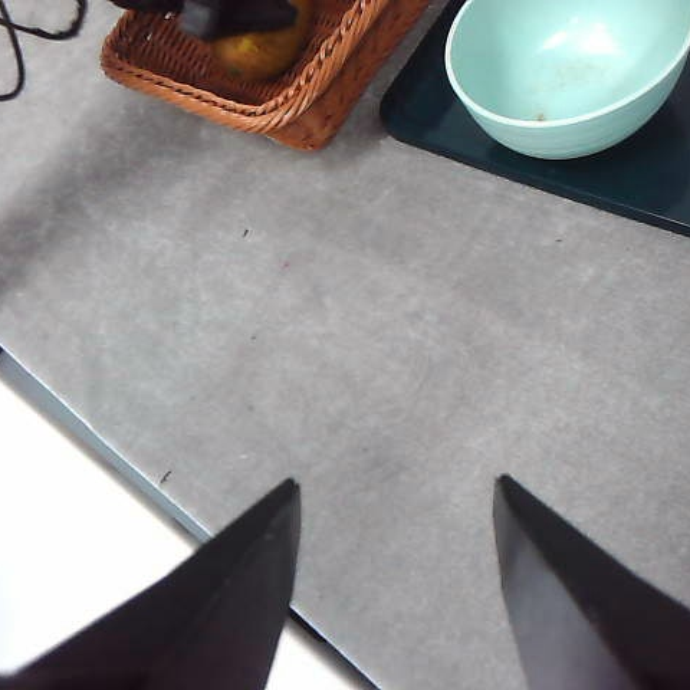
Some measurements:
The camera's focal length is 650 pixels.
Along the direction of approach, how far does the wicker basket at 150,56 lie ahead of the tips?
40.2 centimeters
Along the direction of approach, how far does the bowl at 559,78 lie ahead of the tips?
29.9 centimeters
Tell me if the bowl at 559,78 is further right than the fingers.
yes
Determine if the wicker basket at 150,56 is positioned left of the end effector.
yes
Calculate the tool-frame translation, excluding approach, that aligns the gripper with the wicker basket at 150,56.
left 17.3 centimeters; up 9.4 centimeters
